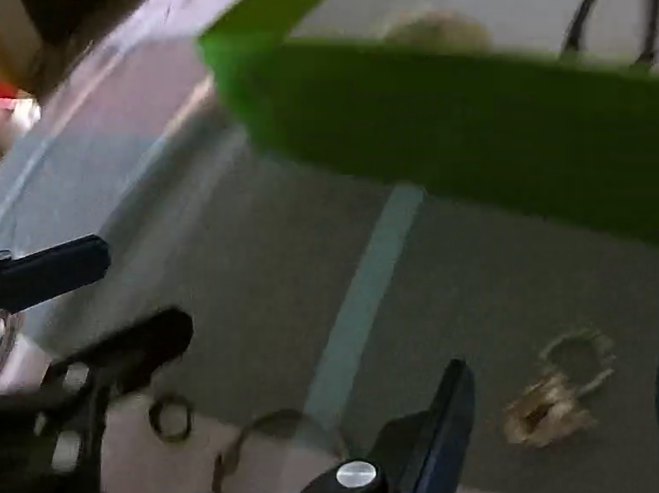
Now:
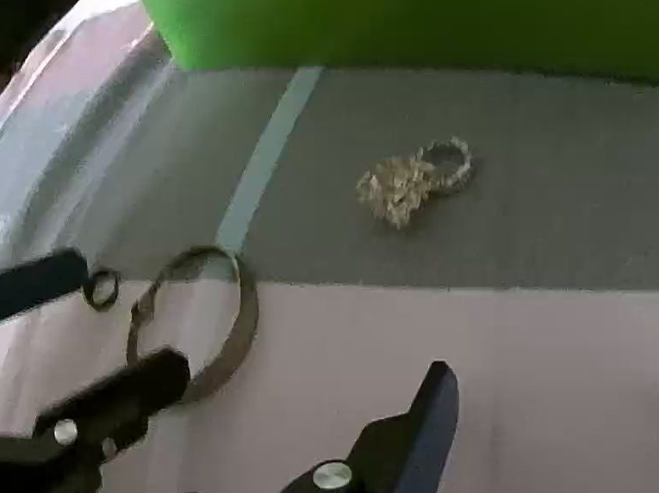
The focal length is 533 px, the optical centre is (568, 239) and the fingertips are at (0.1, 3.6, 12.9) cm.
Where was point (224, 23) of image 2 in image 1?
[308, 115]
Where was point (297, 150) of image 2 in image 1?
[400, 302]
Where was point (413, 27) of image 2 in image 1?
[539, 181]
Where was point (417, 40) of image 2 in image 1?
[541, 193]
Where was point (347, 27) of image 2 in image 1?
[455, 155]
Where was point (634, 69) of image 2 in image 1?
out of view
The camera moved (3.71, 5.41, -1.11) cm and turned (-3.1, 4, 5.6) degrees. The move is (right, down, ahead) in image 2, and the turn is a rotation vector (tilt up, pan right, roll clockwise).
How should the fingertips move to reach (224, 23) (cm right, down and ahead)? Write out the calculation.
In image 1: (308, 115)
Lens distortion: too large to triangulate
Depth: about 19.7 cm
Right of the camera: about -16.3 cm
Down from the camera: about -10.2 cm
Offset = (right, down, depth) - fingertips = (-16.3, -10.2, 19.7) - (0.1, 3.6, 12.9) = (-16.4, -13.8, 6.8) cm
If I closed now, would that point be between the fingertips? no
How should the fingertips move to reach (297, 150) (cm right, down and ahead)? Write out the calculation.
In image 1: (400, 302)
Lens distortion: too large to triangulate
Depth: about 18.9 cm
Right of the camera: about -10.7 cm
Down from the camera: about -3.5 cm
Offset = (right, down, depth) - fingertips = (-10.7, -3.5, 18.9) - (0.1, 3.6, 12.9) = (-10.8, -7.1, 6.0) cm
If I closed now, would that point be between the fingertips? no
